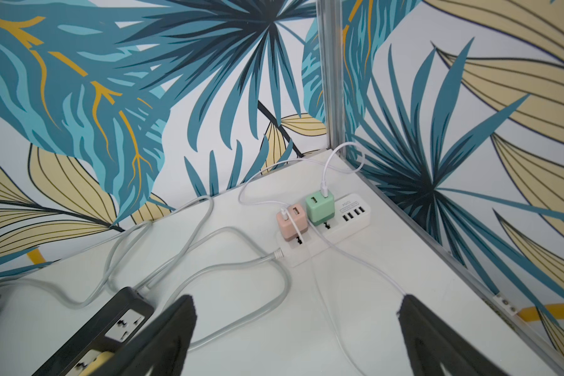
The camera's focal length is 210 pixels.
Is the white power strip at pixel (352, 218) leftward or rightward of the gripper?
Looks like right.
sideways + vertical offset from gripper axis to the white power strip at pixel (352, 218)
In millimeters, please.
The in-plane displacement from the gripper axis to the white power strip at pixel (352, 218) amounts to 87 mm to the right and 107 mm down.
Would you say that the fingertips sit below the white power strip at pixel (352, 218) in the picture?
Yes.
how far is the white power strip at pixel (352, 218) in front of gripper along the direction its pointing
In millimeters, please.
The white power strip at pixel (352, 218) is 217 mm ahead.
